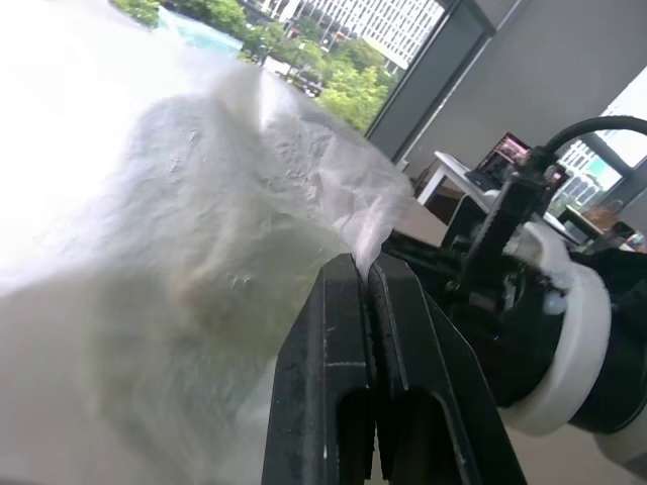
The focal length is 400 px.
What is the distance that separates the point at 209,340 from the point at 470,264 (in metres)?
0.090

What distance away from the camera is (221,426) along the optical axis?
0.087 metres

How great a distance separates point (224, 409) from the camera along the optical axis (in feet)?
0.288

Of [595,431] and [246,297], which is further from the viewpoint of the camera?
[595,431]

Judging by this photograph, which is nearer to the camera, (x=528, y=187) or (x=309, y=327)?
(x=309, y=327)

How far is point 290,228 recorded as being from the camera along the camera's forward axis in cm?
10.2

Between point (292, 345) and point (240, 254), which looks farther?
point (240, 254)

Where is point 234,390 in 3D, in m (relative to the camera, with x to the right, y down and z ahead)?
(-0.020, 0.033, 0.090)

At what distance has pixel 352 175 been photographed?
107mm

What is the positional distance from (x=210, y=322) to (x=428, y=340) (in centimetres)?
5.0

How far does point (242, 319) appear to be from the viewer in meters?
0.094

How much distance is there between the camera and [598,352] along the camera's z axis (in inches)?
4.95

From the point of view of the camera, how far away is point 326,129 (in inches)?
4.54

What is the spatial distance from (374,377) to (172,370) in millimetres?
48

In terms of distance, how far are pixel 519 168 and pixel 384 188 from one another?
0.059 metres

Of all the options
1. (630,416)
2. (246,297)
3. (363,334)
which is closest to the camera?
(363,334)

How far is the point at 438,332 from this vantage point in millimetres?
68

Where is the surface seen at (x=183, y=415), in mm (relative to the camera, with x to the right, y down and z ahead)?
(-30, 36, 84)

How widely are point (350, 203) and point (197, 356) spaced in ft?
0.170

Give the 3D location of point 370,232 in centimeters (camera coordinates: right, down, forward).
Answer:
(1.1, -0.3, 9.3)

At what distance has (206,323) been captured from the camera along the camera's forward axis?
0.298 feet

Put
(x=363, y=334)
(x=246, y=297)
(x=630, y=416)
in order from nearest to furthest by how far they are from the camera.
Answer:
(x=363, y=334) < (x=246, y=297) < (x=630, y=416)

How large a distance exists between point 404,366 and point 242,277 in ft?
0.159
